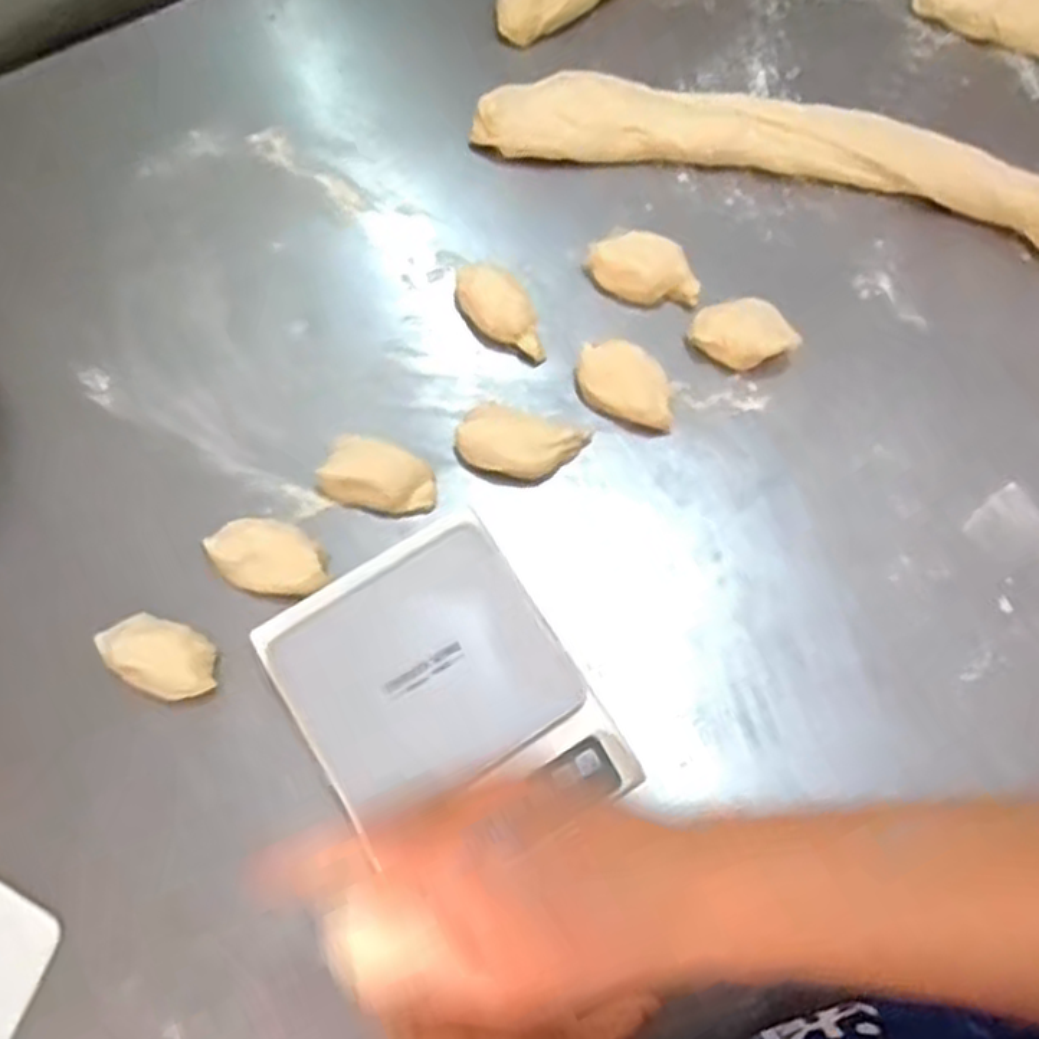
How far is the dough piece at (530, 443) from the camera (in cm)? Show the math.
Edges: (458, 423), (578, 453)
Actual size ≈ 7.5 cm
Apparent size = sqrt((578 - 458)^2 + (453 - 423)^2) = 124 px
Focal length ≈ 1010 px
Distance = focal length * actual size / apparent size = 1010 * 7.5 / 124 = 61.1 cm
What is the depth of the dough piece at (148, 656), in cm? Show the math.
Edges: (93, 639), (217, 684)
Actual size ≈ 7.4 cm
Apparent size = sqrt((217 - 93)^2 + (684 - 639)^2) = 132 px
Distance = focal length * actual size / apparent size = 1010 * 7.4 / 132 = 56.6 cm
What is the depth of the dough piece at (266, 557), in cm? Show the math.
Edges: (206, 554), (327, 560)
Actual size ≈ 7.1 cm
Apparent size = sqrt((327 - 206)^2 + (560 - 554)^2) = 121 px
Distance = focal length * actual size / apparent size = 1010 * 7.1 / 121 = 59.3 cm
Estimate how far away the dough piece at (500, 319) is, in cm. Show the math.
Edges: (457, 270), (545, 359)
Actual size ≈ 8.0 cm
Apparent size = sqrt((545 - 457)^2 + (359 - 270)^2) = 125 px
Distance = focal length * actual size / apparent size = 1010 * 8.0 / 125 = 64.6 cm
